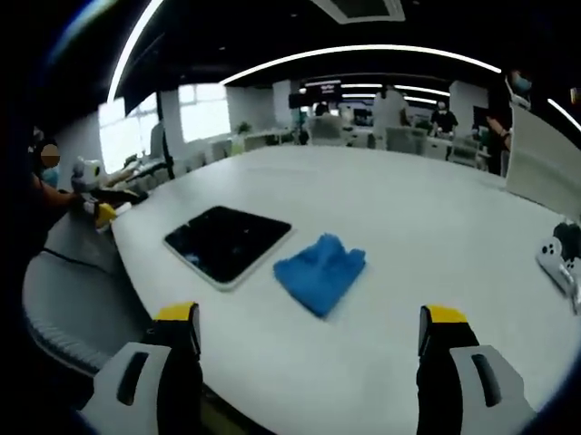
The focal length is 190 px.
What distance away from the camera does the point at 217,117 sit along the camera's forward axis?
453.6 centimetres

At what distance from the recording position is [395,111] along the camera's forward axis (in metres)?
1.871

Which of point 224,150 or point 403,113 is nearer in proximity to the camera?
point 403,113

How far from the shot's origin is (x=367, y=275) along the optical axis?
21.9 centimetres

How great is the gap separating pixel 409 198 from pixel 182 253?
1.613ft

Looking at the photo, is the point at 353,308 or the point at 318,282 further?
the point at 318,282

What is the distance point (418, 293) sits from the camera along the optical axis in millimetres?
182

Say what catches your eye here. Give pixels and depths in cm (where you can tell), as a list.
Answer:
- mirror (227, 243)
- table (427, 208): 35.5 cm
- cloth (320, 270): 21.7 cm

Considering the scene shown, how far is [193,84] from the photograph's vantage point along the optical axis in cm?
359.6

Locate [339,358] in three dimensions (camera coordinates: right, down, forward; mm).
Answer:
(33, 120, 134)

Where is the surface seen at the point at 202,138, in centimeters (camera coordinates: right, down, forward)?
(-267.2, -227.4, 435.9)

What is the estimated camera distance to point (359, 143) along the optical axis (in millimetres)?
2532

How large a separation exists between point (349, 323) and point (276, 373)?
0.280ft

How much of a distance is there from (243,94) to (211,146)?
7.652 ft

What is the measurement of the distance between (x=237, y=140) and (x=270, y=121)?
9.476ft

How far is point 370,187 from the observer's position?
475mm

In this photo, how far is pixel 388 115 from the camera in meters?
1.936
